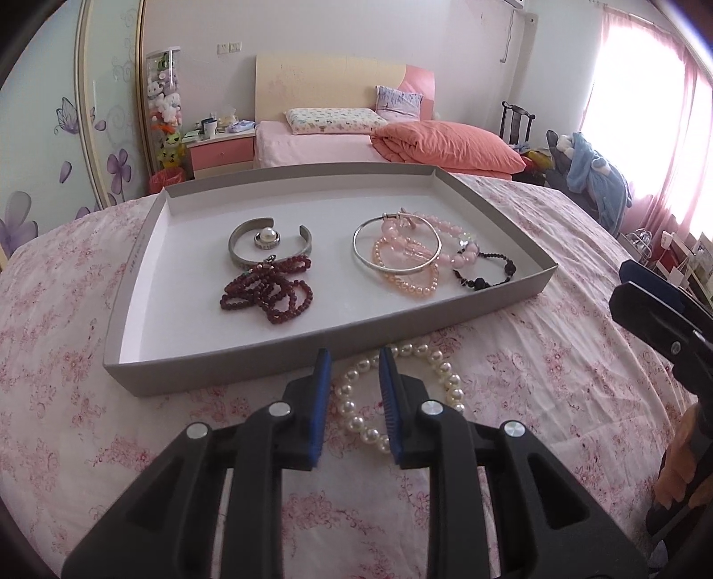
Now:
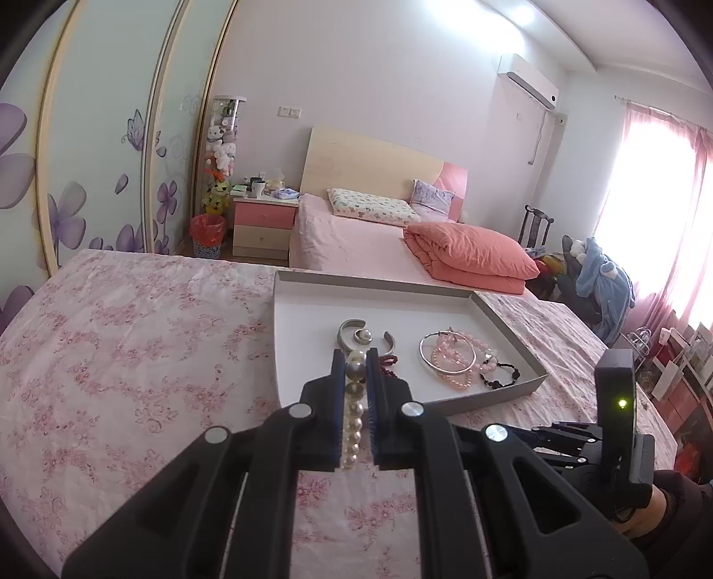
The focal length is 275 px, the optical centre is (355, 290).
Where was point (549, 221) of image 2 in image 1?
[530, 117]
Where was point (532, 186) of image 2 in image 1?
[508, 84]
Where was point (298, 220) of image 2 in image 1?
[257, 148]
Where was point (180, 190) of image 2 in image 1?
[132, 156]
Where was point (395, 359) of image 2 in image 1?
[307, 261]
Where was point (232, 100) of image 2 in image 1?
[165, 53]
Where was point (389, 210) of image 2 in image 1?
[352, 119]
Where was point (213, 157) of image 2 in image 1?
[158, 112]
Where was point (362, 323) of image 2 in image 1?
[269, 222]
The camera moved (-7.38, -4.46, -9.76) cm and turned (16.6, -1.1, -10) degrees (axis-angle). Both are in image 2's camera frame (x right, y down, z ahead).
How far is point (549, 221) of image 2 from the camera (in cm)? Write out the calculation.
In image 1: (530, 117)
Lens distortion: too large to triangulate
Estimated depth ≈ 224.4 cm
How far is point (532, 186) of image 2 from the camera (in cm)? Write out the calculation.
In image 1: (508, 84)
Lens distortion: too large to triangulate
Estimated depth ≈ 258.6 cm
